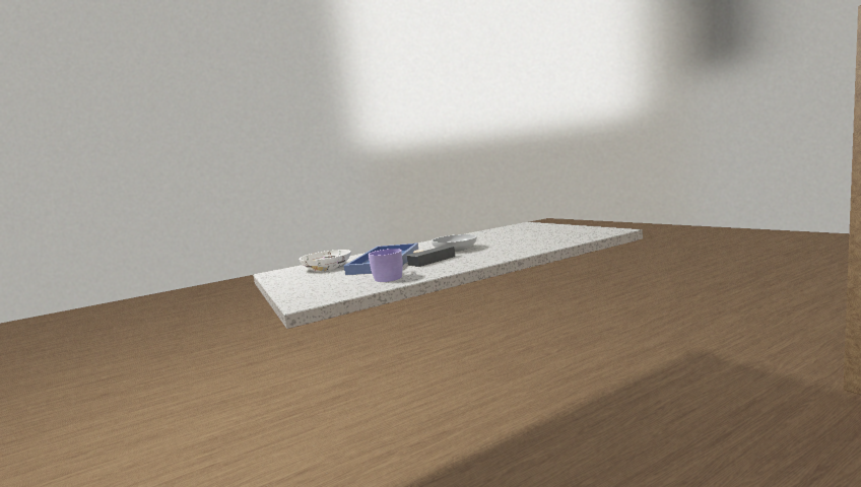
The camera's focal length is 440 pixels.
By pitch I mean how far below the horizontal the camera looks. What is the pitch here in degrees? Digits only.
9
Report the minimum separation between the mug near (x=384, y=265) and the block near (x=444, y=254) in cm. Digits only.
4.9
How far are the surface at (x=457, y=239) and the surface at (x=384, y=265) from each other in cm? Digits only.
42.5
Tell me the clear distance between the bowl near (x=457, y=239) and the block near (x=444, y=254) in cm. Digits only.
1.1
